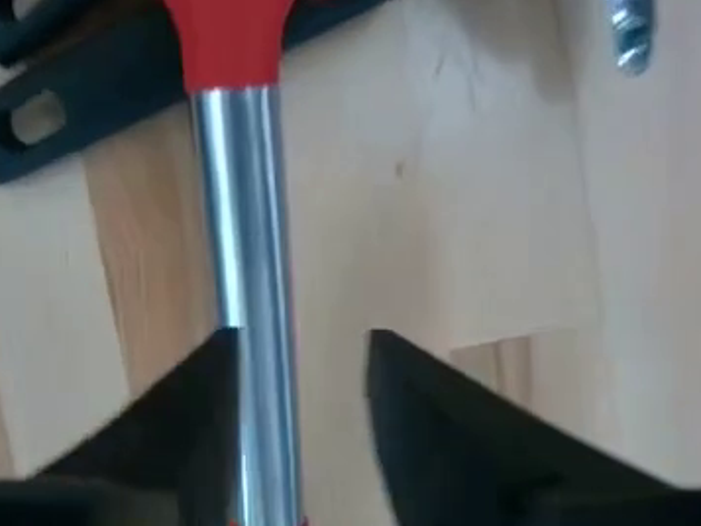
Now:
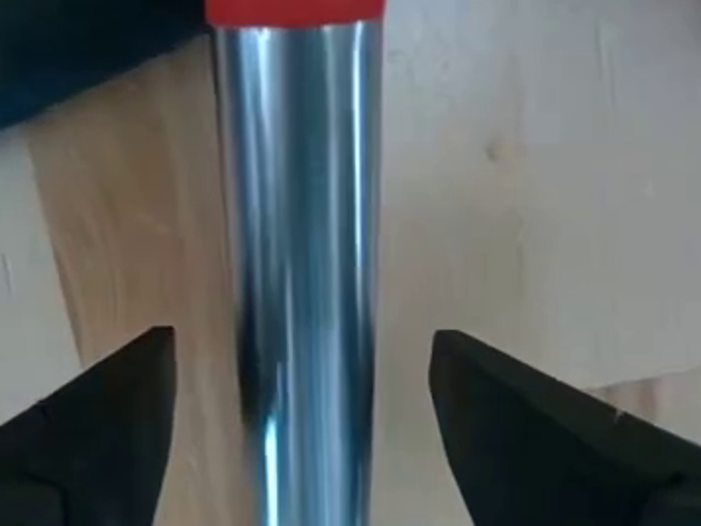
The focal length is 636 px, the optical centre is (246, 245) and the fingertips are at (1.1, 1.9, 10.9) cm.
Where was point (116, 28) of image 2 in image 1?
[140, 90]
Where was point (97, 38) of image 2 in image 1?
[128, 97]
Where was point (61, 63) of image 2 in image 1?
[106, 113]
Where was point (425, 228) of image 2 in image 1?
[357, 224]
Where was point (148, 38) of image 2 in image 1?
[161, 96]
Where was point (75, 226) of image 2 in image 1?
[113, 226]
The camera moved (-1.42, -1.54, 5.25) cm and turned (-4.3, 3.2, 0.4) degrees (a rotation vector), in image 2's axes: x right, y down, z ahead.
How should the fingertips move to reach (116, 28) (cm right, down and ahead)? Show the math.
Match in image 1: (140, 90)
Lens distortion: small, but the parallax is too slight for a reliable depth
Estimated depth: about 9.3 cm
Right of the camera = (x - centre x) * depth / focal length = (116 - 246) * 9.3 / 636 = -1.9 cm
Down from the camera = (y - centre y) * depth / focal length = (28 - 245) * 9.3 / 636 = -3.2 cm
Offset = (right, down, depth) - fingertips = (-1.9, -3.2, 9.3) - (1.1, 1.9, 10.9) = (-3.0, -5.1, -1.6) cm
Would the fingertips close on that exact spot? no
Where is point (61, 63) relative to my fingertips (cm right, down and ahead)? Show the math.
Match in image 1: (106, 113)
Lens distortion: small
Corrected for the turn = (106, 113) rotated by (4.3, -3.2, -0.4) degrees = (64, 61)
Shift in x = 64 - 61 = 3 px, too small to triangulate
Estimated depth: about 9.5 cm
Right of the camera = (x - centre x) * depth / focal length = (61 - 246) * 9.5 / 636 = -2.8 cm
Down from the camera = (y - centre y) * depth / focal length = (63 - 245) * 9.5 / 636 = -2.7 cm
Offset = (right, down, depth) - fingertips = (-2.8, -2.7, 9.5) - (1.1, 1.9, 10.9) = (-3.9, -4.6, -1.4) cm
Would the fingertips close on that exact spot? no
